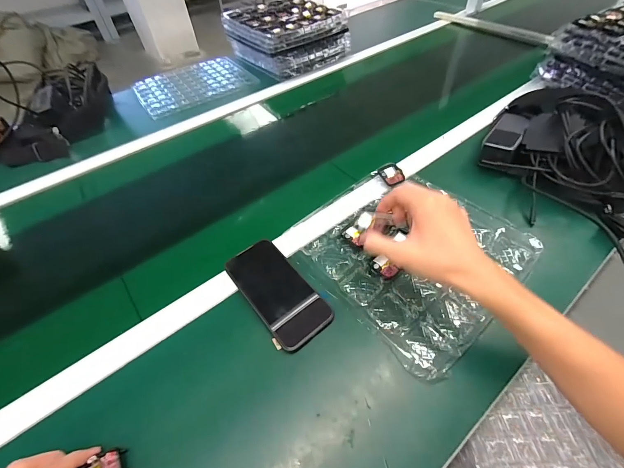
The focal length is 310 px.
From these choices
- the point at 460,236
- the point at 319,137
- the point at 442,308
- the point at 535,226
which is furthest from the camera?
the point at 319,137

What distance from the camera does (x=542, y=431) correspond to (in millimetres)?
849

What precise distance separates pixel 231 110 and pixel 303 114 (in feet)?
0.802

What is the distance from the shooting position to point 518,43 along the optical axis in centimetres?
97.5

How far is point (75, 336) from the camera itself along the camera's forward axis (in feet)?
1.731

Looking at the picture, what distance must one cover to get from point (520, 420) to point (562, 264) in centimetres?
64.7

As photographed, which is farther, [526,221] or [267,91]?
[267,91]

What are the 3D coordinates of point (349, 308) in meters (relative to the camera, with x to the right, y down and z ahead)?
(0.050, 0.098, 0.412)

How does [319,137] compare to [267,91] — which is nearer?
[267,91]

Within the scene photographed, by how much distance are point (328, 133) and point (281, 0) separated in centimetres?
42.9

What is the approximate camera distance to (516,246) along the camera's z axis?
45.5 centimetres

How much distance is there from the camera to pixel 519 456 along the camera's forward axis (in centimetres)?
81.9

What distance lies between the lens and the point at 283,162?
1.028 meters

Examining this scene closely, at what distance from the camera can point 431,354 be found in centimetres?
36.7

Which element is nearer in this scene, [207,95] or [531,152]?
[531,152]

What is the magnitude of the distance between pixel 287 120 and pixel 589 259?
80.4 centimetres

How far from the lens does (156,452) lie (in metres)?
0.337

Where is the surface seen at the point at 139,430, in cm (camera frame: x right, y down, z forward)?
(-18.6, 21.1, 34.1)

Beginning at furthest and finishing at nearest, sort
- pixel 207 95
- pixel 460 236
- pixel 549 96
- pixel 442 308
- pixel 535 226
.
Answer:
pixel 207 95 → pixel 549 96 → pixel 535 226 → pixel 442 308 → pixel 460 236

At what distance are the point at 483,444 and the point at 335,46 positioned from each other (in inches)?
46.06

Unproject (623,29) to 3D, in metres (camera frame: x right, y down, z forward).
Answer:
(0.646, -0.424, 0.628)

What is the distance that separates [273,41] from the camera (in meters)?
0.773

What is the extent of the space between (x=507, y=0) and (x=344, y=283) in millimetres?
2254
